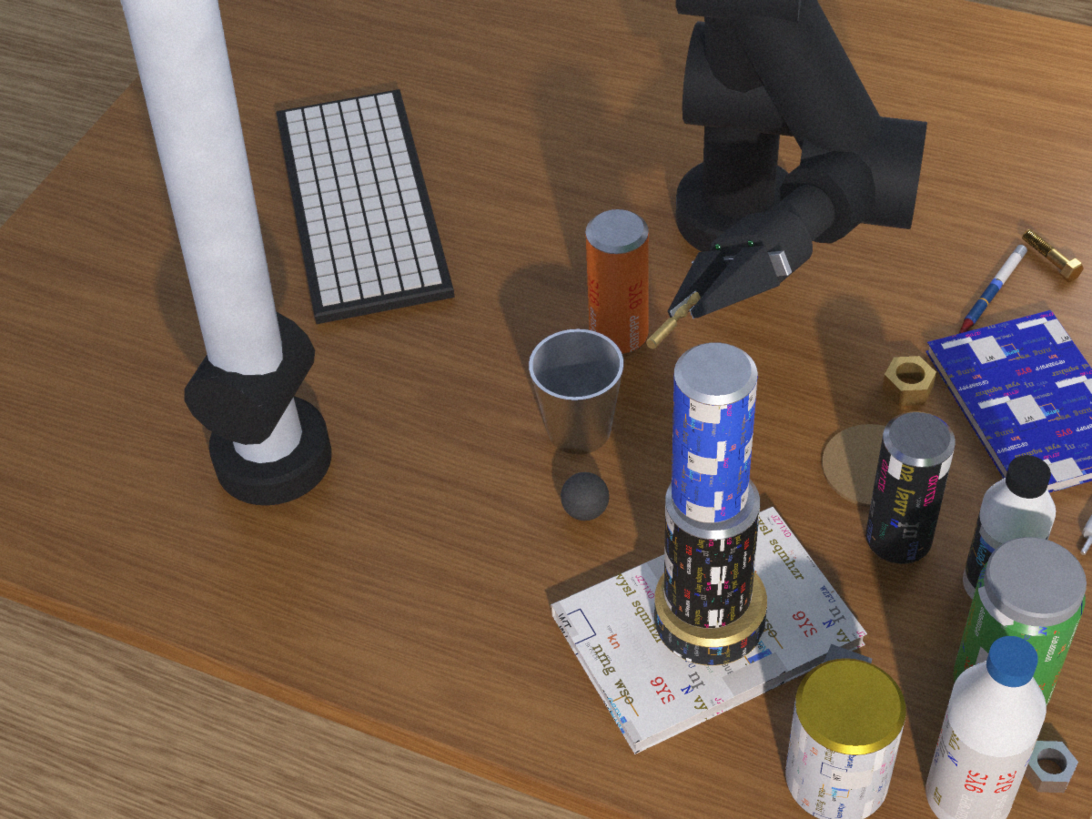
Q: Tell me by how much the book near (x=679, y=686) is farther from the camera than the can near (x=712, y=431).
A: About 0.6 feet
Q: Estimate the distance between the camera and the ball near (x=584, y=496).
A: About 4.3 feet
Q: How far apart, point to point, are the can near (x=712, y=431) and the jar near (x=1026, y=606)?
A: About 0.8 feet
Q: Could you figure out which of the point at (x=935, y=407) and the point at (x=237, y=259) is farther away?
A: The point at (x=935, y=407)
